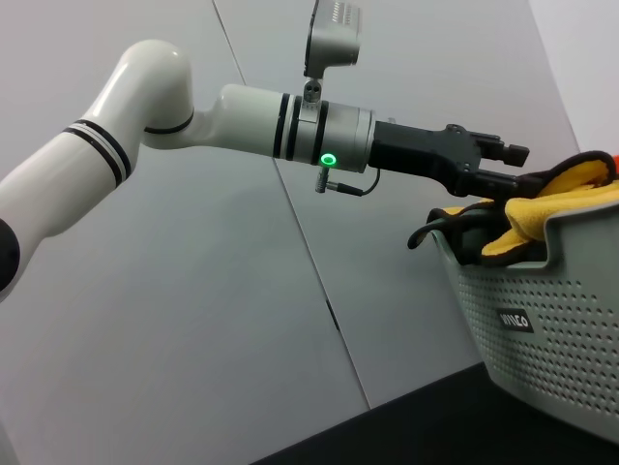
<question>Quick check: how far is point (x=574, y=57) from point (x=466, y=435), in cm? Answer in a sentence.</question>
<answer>The distance is about 50.3 centimeters.</answer>
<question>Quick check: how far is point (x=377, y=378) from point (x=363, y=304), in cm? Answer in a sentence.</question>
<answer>The distance is about 9.9 centimeters.</answer>
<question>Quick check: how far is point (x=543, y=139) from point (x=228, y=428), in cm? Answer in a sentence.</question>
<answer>The distance is about 57.8 centimeters.</answer>
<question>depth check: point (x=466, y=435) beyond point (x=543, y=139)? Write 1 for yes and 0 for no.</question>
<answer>0</answer>
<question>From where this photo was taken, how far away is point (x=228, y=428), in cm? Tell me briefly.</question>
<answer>Maybe 74.5 centimeters.</answer>
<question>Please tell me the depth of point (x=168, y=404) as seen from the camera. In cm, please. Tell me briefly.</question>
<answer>73.1 centimeters or so.</answer>
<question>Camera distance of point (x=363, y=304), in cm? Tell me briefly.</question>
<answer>Estimated at 78.3 centimeters.</answer>
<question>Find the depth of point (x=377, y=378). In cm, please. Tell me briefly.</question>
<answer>Around 78.1 centimeters.</answer>
